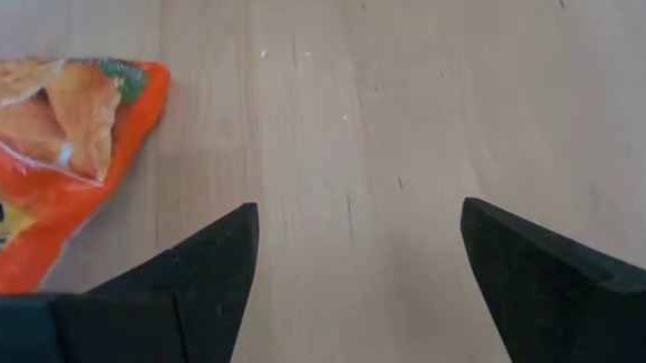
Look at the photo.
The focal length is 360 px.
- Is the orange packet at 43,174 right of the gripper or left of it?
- Looks like left.
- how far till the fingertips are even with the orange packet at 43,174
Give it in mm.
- 23mm or so.
